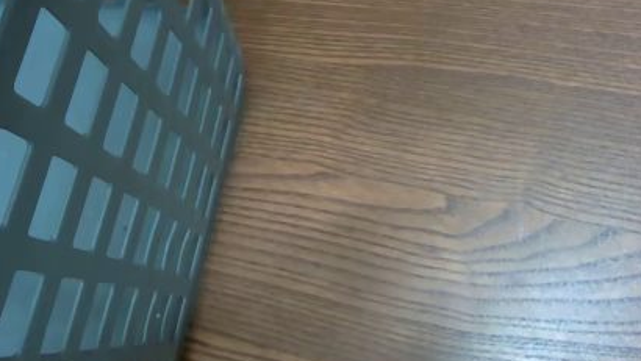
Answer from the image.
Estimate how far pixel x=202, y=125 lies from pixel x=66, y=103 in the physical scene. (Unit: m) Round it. 0.12 meters
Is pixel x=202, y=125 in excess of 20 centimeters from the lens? yes
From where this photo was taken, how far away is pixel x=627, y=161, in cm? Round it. 31 centimeters
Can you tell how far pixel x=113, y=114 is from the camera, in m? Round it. 0.20 meters
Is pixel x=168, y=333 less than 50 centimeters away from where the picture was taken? yes
